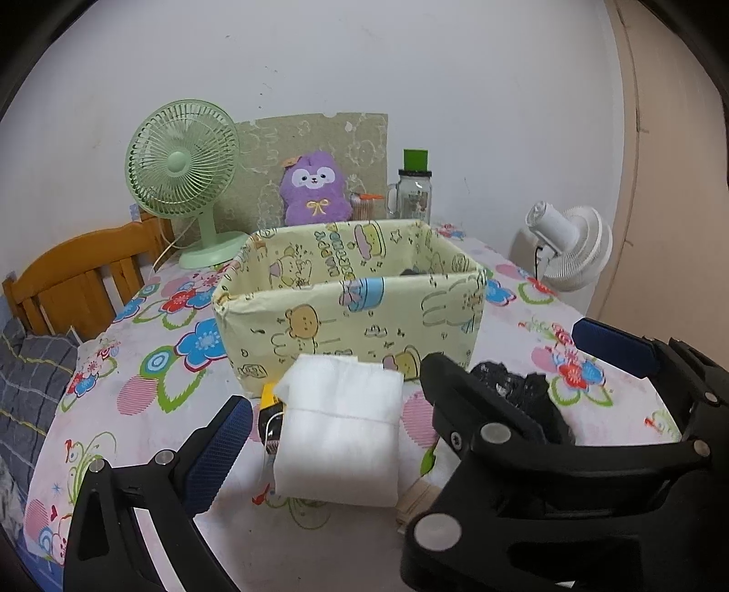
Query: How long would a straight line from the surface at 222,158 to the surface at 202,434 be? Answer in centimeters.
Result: 45.6
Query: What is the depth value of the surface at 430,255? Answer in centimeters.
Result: 27.3
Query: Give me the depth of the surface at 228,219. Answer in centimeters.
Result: 59.2
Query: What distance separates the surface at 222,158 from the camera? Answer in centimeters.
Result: 36.3
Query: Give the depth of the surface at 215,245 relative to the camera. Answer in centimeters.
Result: 50.2
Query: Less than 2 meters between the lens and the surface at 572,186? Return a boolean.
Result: True
